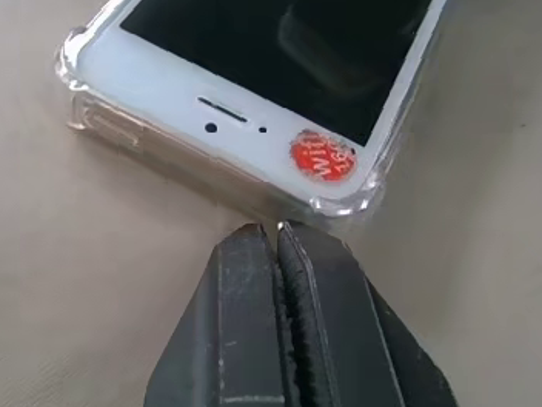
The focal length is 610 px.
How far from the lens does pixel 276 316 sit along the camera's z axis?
71 mm

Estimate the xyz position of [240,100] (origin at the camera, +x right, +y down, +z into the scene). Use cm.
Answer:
(-0.6, -1.9, 11.2)

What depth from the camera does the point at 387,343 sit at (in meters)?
0.07

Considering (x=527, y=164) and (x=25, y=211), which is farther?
(x=527, y=164)

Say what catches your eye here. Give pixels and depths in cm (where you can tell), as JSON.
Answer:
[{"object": "small red sticker", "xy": [322, 156], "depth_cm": 10.8}, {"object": "clear plastic phone case", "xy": [91, 111]}]

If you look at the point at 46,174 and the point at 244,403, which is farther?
the point at 46,174

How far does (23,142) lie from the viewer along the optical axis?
0.11m

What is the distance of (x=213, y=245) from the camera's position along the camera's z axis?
0.347ft

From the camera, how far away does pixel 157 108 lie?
105mm

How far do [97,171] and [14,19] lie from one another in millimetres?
40

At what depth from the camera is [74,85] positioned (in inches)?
4.09

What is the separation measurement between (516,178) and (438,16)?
3.8 cm

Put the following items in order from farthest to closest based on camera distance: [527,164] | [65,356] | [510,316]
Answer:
[527,164] → [510,316] → [65,356]

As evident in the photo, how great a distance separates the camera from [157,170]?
4.35 inches

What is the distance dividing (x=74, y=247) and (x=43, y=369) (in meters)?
0.02

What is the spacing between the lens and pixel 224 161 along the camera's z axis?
0.342 ft

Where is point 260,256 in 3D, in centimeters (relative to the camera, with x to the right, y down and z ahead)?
(-0.2, 0.8, 9.3)
